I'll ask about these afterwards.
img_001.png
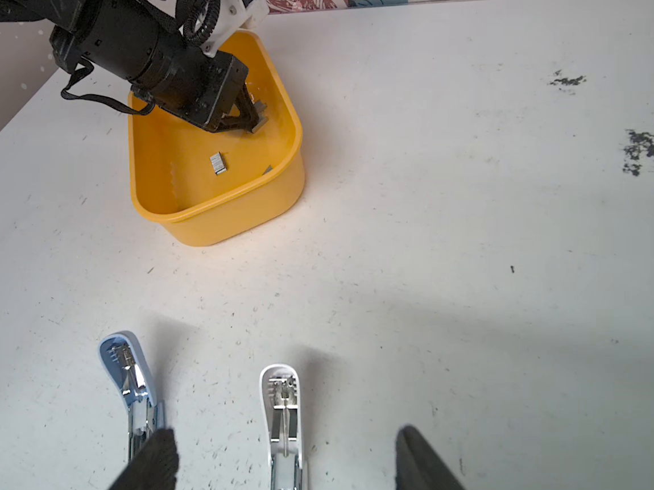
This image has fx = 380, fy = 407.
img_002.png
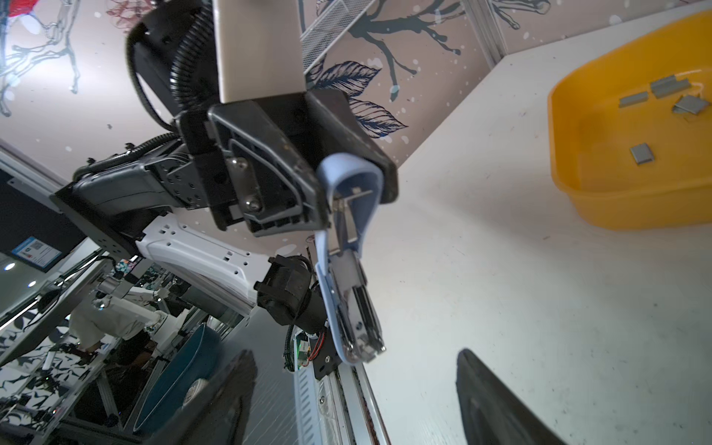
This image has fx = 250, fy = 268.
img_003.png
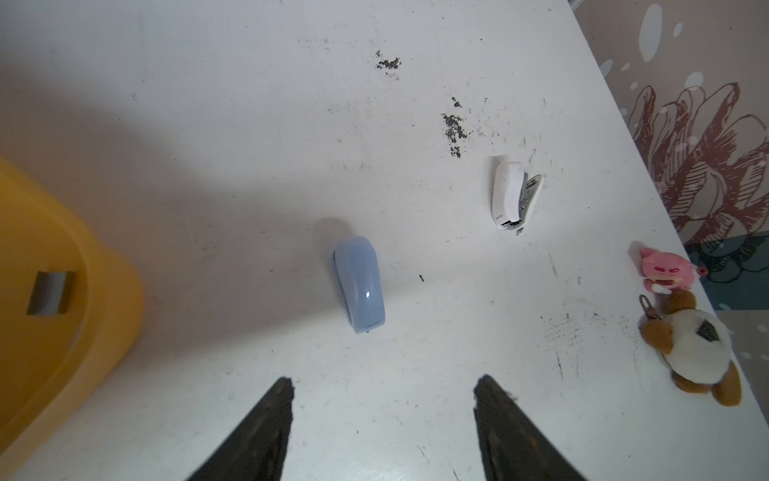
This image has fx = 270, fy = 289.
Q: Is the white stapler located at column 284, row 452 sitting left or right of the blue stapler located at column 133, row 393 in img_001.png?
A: Right
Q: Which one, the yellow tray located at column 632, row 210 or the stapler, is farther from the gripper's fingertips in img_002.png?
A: The yellow tray
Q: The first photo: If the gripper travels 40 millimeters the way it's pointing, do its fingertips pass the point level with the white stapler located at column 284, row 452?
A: Nope
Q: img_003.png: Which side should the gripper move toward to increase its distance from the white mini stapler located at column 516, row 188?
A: Left
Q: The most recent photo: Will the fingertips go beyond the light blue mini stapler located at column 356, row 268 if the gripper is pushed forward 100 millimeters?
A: Yep
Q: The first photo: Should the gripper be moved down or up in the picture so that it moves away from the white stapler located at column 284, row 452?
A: Up
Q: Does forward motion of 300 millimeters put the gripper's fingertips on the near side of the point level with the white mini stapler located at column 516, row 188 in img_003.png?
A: Nope
